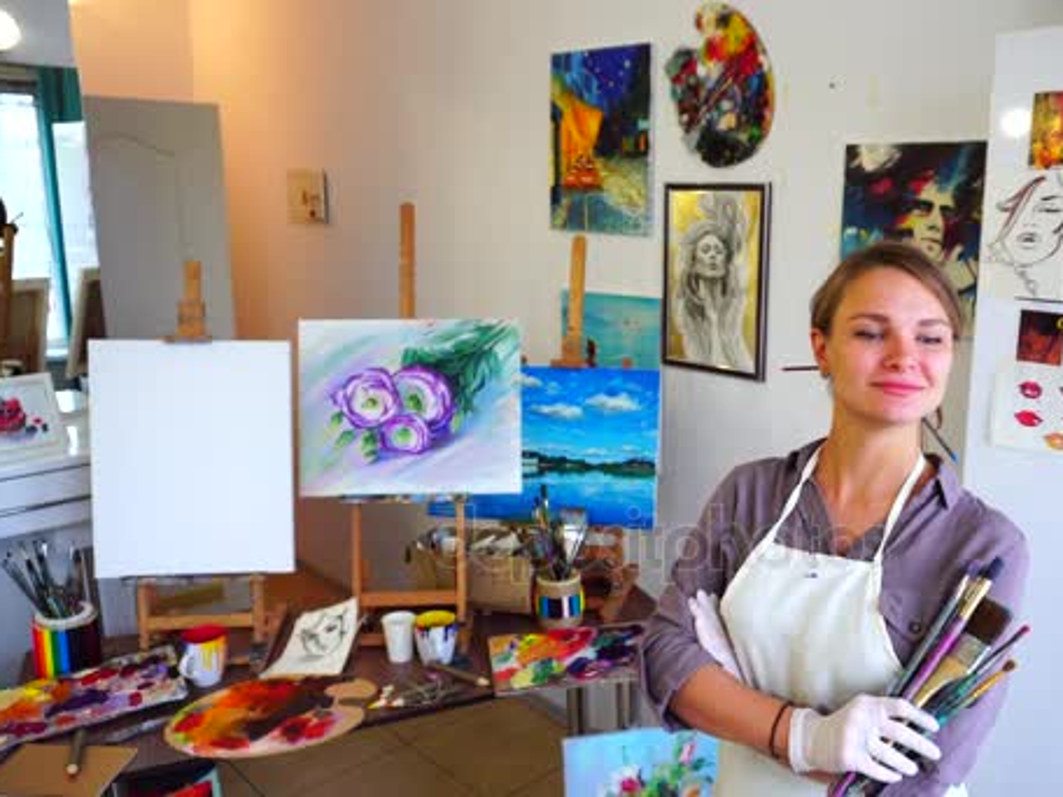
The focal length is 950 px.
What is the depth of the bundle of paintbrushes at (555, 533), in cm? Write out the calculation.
Edges: (540, 486), (566, 579)
Physical size ≈ 21.8 cm
Size in the image = √((566 - 540)² + (579 - 486)²) = 97 px
Depth = focal length · physical size / size in the image = 950 · 21.8 / 97 = 213.5 cm
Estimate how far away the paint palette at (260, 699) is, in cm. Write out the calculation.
Edges: (162, 730), (365, 707)
Physical size ≈ 36.2 cm
Size in the image = √((365 - 162)² + (730 - 707)²) = 204 px
Depth = focal length · physical size / size in the image = 950 · 36.2 / 204 = 168.6 cm
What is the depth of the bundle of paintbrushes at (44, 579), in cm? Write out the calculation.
Edges: (1, 568), (87, 568)
Physical size ≈ 16.5 cm
Size in the image = 87 - 1 = 86 px
Depth = focal length · physical size / size in the image = 950 · 16.5 / 86 = 182.3 cm
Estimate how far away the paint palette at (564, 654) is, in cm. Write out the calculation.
Edges: (490, 666), (638, 650)
Physical size ≈ 29.8 cm
Size in the image = √((638 - 490)² + (666 - 650)²) = 149 px
Depth = focal length · physical size / size in the image = 950 · 29.8 / 149 = 190.0 cm
